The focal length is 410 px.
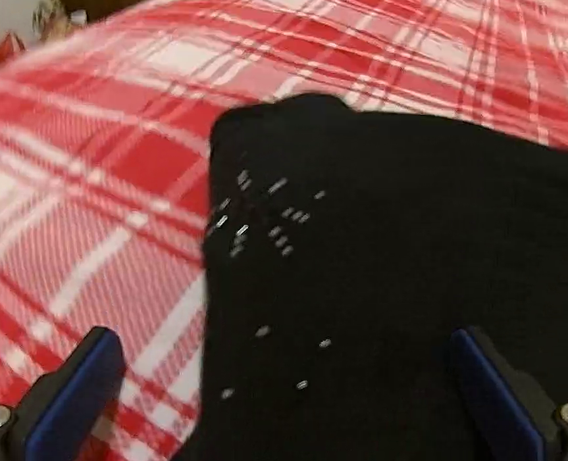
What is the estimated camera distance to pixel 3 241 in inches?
5.15

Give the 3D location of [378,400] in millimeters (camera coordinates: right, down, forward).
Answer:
(22, 40, 86)

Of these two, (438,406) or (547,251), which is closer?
(438,406)

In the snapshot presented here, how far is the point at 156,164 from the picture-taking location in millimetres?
168

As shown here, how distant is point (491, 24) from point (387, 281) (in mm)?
422

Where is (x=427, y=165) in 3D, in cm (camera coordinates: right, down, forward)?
(4.8, -2.2, 12.8)

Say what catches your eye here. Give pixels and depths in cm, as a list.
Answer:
- red plaid bed cover [30, 195]: 14.8 cm

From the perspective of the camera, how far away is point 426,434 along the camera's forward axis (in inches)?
3.23

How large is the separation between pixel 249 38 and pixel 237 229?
216 millimetres

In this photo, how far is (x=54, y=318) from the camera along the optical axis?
0.114 meters

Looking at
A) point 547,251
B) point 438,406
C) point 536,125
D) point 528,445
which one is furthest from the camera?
point 536,125

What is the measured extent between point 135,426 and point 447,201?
11.4cm

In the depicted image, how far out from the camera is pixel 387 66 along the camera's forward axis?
0.258 metres

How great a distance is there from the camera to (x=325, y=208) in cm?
11.2

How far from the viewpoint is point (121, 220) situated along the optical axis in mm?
144

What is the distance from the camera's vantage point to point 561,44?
1.164 ft

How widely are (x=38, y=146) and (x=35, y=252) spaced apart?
0.072 m

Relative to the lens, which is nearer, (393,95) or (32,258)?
(32,258)
